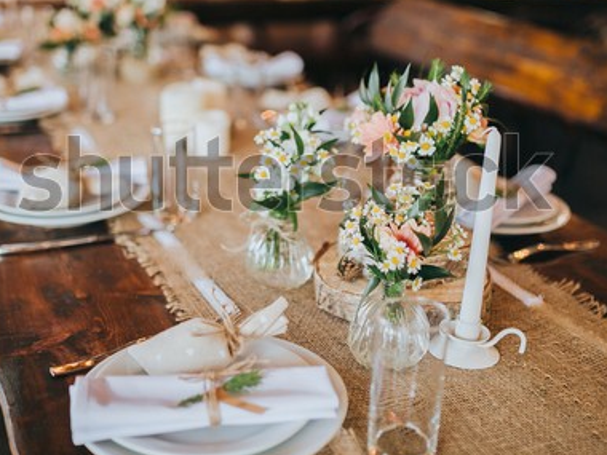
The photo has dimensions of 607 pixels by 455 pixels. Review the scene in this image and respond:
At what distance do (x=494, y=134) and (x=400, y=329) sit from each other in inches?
12.2

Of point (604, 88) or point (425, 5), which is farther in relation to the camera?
point (425, 5)

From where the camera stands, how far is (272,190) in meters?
1.44

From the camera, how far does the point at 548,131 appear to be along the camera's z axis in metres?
5.30

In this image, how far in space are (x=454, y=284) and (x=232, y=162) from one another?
35.0 inches

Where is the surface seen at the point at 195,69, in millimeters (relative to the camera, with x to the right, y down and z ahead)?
(-403, -591, 3160)

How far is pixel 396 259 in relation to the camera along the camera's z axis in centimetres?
118

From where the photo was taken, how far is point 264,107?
2693 millimetres

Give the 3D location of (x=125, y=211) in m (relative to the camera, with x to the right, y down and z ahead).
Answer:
(-0.39, -0.03, 1.85)

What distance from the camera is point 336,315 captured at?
4.75 feet

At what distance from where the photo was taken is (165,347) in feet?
4.00

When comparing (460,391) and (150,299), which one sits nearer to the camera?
(460,391)

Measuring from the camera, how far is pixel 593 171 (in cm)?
491

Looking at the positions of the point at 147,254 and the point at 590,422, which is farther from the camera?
the point at 147,254

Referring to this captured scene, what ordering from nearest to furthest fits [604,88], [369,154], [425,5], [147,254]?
[369,154] < [147,254] < [604,88] < [425,5]

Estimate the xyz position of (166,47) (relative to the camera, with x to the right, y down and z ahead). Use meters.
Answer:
(-0.53, -0.70, 3.28)

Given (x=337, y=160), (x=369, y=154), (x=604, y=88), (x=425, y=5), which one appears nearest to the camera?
(x=369, y=154)

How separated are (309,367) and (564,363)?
16.9 inches

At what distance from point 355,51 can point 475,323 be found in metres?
3.83

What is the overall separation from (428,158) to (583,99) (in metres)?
2.37

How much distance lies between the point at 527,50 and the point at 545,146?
1.35 m

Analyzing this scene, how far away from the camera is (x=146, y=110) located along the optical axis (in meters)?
2.63

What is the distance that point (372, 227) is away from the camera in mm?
1237
